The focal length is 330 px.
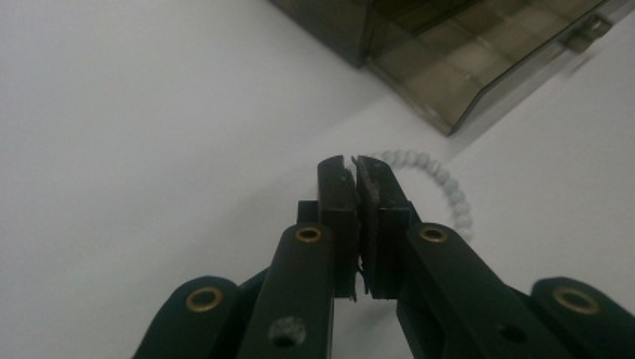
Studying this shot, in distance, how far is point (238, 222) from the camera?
12.9 cm

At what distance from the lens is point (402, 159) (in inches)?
5.89

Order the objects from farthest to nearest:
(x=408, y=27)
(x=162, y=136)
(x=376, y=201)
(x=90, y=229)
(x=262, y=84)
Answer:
(x=408, y=27) → (x=262, y=84) → (x=162, y=136) → (x=90, y=229) → (x=376, y=201)

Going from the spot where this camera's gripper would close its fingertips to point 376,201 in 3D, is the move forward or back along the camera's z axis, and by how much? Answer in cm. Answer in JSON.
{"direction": "back", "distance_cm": 3.4}

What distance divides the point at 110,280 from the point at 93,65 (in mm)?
123

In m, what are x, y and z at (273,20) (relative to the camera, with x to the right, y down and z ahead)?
(-0.028, -0.101, 0.204)

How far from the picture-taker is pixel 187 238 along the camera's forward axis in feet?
0.41

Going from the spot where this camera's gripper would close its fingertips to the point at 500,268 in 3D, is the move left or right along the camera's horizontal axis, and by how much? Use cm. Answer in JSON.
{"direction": "right", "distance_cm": 6.1}

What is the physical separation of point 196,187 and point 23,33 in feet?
0.50

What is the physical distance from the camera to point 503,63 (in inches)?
7.51

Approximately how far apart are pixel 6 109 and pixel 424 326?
20.1 centimetres

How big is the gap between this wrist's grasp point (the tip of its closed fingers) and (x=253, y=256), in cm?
4.1

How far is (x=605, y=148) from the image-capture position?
16.1cm

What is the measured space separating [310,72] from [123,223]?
0.386ft

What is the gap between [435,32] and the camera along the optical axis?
203mm

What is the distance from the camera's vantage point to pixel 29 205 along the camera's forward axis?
0.13 m

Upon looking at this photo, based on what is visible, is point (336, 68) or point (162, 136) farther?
point (336, 68)

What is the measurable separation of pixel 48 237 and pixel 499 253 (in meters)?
0.17

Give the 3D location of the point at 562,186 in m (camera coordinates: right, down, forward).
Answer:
(0.112, 0.003, 0.148)

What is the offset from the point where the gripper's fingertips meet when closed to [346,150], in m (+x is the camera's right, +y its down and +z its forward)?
(0.004, -0.021, 0.038)

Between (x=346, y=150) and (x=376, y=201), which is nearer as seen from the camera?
(x=376, y=201)

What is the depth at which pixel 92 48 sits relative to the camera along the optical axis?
0.18 metres

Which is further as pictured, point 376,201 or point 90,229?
point 90,229

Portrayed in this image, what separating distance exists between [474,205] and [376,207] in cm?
8.2

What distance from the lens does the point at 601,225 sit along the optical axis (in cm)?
13.7

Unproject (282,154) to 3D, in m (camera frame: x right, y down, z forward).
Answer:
(-0.016, -0.011, 0.148)

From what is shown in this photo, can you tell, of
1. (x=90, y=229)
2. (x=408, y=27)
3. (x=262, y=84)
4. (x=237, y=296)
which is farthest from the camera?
(x=408, y=27)
